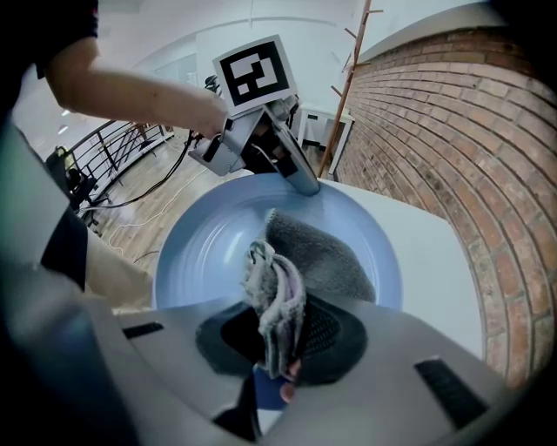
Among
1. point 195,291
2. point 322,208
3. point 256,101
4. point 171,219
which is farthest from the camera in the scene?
point 171,219

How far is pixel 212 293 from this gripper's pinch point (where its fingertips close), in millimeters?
77

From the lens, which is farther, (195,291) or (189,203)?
(189,203)

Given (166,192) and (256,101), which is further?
(166,192)

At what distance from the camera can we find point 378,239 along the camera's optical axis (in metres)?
0.146

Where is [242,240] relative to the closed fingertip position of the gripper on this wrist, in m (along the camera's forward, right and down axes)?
(0.059, -0.045, -0.028)

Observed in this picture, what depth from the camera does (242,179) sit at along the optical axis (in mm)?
176

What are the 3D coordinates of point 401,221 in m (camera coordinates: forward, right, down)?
(0.209, 0.238, 0.000)

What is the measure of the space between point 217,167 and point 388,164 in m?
0.863

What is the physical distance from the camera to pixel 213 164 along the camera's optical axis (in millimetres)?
156

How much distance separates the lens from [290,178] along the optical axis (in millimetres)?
162

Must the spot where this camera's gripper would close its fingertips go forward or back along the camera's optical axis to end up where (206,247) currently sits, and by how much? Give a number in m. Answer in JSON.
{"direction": "forward", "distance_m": 0.040}

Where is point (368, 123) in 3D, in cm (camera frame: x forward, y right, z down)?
(83.1, 72.6, -83.1)

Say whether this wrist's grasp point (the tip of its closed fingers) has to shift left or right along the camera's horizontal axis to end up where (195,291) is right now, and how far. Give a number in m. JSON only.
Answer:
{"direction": "left", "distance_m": 0.087}

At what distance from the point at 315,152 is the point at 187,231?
2390 millimetres

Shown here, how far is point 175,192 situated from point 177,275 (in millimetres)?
1651

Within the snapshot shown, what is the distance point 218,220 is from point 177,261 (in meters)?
0.070

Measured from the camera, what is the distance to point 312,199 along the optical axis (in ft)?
0.643

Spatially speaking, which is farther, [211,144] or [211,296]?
[211,144]

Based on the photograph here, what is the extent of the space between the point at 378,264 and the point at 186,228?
23.7 centimetres

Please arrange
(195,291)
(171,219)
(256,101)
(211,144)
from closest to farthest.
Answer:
(256,101) < (195,291) < (211,144) < (171,219)

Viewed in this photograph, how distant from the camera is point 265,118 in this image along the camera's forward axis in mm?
106

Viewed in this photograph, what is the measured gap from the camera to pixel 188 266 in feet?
0.411

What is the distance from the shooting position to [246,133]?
0.109 meters

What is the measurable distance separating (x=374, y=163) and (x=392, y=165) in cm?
20.8

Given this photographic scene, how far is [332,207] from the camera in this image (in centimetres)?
18.6

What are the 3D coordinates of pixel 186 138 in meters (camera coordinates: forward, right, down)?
(2.157, -2.057, -1.773)
